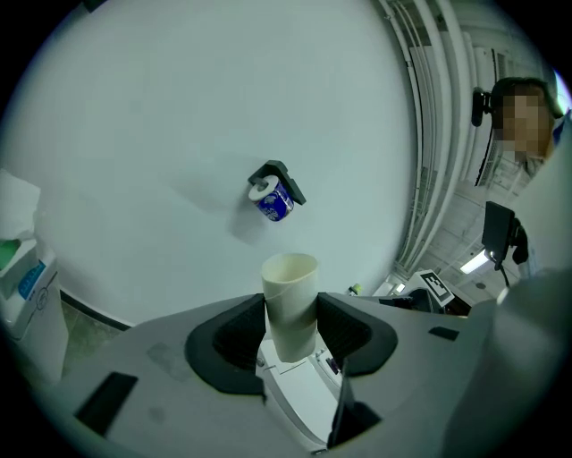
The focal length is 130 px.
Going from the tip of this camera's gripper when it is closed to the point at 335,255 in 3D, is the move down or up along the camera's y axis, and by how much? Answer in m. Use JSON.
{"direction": "down", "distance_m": 0.148}

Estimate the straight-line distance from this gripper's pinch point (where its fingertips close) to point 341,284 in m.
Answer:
1.507

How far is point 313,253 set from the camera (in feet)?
2.596

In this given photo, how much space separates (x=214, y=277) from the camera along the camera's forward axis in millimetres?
508

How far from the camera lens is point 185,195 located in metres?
0.336

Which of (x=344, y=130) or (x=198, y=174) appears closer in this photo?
(x=198, y=174)

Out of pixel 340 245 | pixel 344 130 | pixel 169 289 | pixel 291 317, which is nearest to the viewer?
pixel 291 317

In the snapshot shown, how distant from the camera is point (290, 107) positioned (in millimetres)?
366

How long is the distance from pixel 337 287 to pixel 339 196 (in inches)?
41.95

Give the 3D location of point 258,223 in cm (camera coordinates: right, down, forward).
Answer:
(-11.3, -1.9, 50.9)

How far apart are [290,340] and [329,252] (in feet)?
2.736

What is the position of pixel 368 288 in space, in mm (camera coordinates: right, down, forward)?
(1809, 1361, 2637)

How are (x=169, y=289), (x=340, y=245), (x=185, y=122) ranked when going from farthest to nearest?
(x=340, y=245) > (x=169, y=289) > (x=185, y=122)

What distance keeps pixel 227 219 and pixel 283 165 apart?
258 millimetres

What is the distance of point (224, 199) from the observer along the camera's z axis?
0.405 m

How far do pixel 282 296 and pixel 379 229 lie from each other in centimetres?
151.5

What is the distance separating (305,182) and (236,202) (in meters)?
0.284

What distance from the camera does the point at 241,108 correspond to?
0.304m

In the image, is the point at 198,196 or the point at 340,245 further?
the point at 340,245

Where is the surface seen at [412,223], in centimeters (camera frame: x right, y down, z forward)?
(203.7, -8.3, 175.7)

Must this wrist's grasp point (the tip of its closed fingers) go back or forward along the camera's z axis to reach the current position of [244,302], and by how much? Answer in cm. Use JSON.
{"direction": "back", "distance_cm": 2.0}

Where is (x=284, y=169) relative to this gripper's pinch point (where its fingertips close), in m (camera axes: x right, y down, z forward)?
(-0.019, -0.221, 0.256)

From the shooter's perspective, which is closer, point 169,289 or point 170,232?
point 170,232

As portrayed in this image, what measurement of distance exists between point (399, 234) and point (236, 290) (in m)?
2.640

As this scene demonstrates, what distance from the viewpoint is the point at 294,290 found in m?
0.094

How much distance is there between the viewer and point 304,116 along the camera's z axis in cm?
40.3

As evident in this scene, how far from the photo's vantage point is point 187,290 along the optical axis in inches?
18.12
